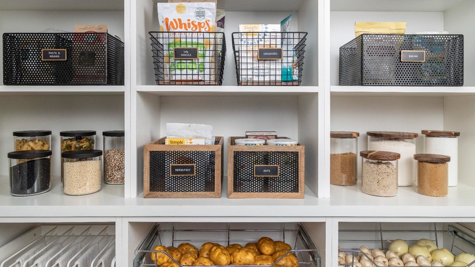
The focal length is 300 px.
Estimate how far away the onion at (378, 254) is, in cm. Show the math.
Edges: (371, 254), (385, 254)
Actual size ≈ 5.8 cm
Size in the image = 385 - 371 = 14 px
Distance from the camera = focal length * actual size / size in the image = 300 * 5.8 / 14 = 124.3 cm
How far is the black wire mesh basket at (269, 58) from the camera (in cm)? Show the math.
Edges: (233, 58), (304, 58)
Actual size ≈ 27.8 cm
Size in the image = 304 - 233 = 71 px
Distance from the camera = focal length * actual size / size in the image = 300 * 27.8 / 71 = 117.5 cm
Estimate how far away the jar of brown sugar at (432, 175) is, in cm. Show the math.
Edges: (432, 153), (432, 196)
Actual size ≈ 16.5 cm
Size in the image = 196 - 153 = 43 px
Distance from the camera = focal length * actual size / size in the image = 300 * 16.5 / 43 = 115.1 cm
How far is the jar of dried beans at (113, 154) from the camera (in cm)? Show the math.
Edges: (113, 130), (113, 184)
Actual size ≈ 24.5 cm
Size in the image = 184 - 130 = 54 px
Distance from the camera = focal length * actual size / size in the image = 300 * 24.5 / 54 = 136.1 cm
